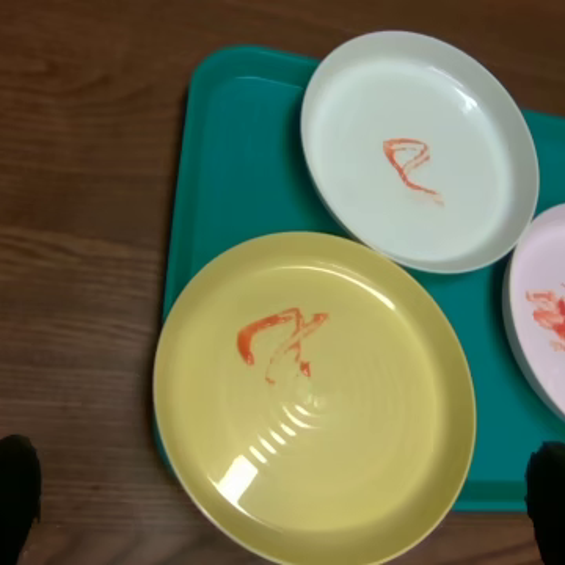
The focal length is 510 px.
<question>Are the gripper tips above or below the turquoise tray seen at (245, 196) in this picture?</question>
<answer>below</answer>
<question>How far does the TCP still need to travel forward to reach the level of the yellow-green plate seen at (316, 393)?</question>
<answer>0.165 metres</answer>
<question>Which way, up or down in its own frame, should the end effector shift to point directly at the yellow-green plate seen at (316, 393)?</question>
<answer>down</answer>
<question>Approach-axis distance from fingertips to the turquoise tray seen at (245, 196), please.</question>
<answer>0.256 metres</answer>
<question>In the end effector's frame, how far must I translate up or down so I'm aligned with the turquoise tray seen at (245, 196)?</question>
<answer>down by 0.024 metres</answer>
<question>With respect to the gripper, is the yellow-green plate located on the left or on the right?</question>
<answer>right</answer>
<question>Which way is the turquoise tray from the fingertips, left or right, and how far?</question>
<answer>left by 0.025 metres</answer>
